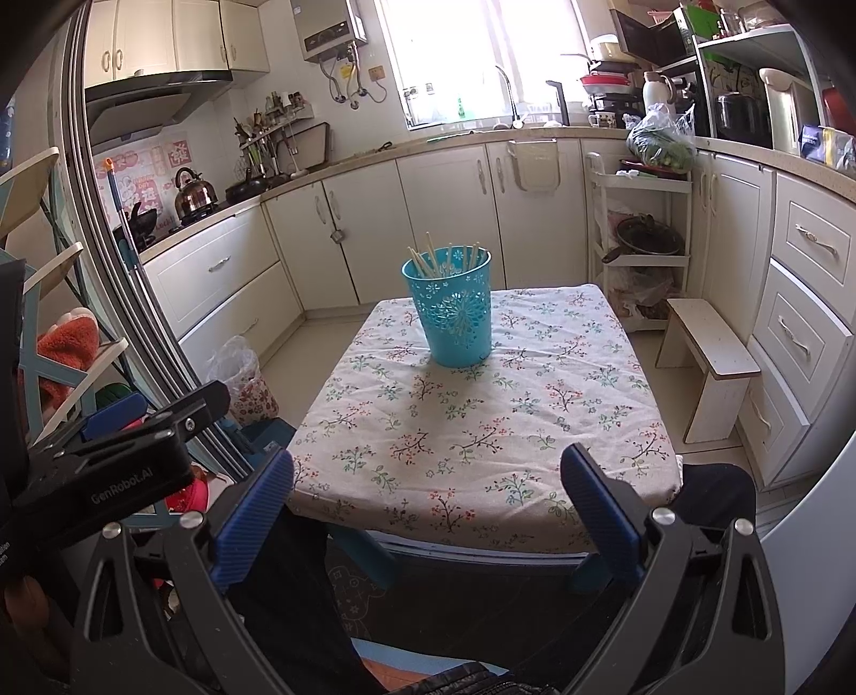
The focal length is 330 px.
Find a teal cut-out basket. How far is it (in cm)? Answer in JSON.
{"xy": [453, 307], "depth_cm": 44.0}
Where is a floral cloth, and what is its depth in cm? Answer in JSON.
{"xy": [405, 445], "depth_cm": 40.1}
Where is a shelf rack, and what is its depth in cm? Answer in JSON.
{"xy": [602, 182], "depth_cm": 81.4}
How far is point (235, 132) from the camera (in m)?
1.45
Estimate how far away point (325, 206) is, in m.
1.35
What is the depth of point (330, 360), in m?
1.42
